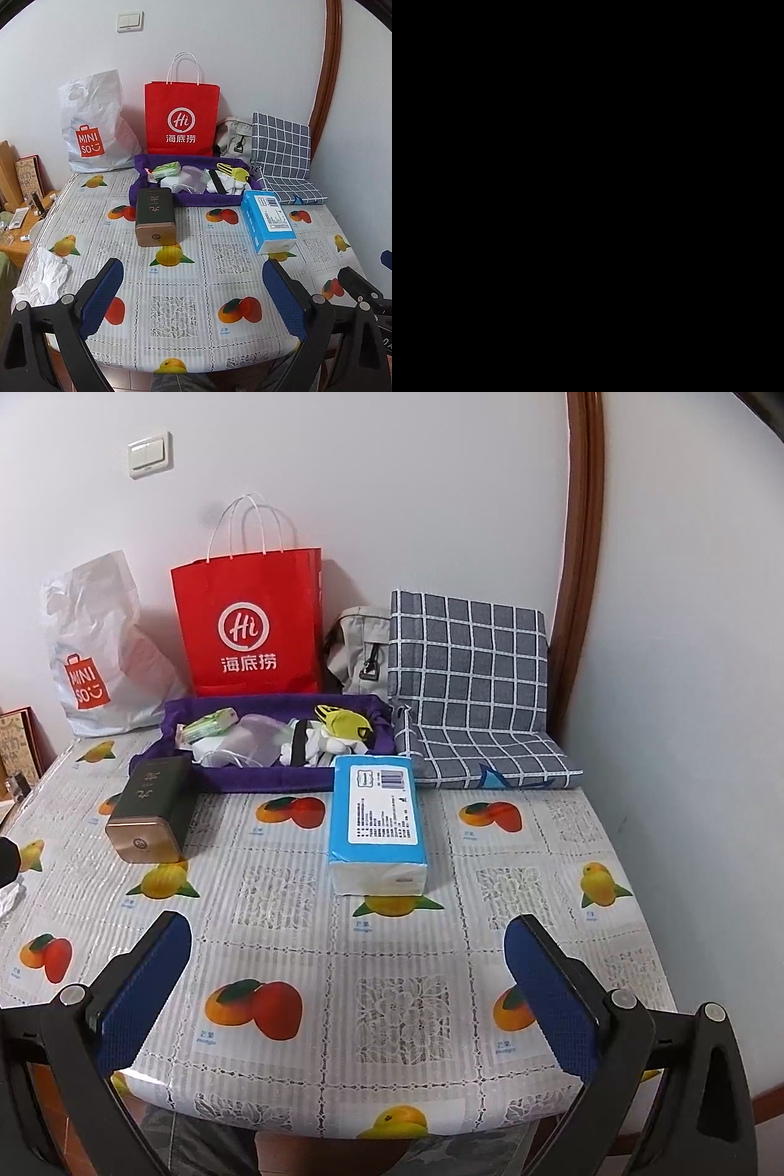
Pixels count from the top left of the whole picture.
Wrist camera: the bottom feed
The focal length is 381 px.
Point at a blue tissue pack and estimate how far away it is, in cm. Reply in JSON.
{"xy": [379, 815], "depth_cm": 37.1}
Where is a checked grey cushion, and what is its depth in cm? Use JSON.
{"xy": [471, 710], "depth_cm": 56.0}
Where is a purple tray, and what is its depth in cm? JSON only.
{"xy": [241, 780], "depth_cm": 46.9}
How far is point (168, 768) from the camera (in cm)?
42.2
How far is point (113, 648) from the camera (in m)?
0.474
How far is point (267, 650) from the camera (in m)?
0.577
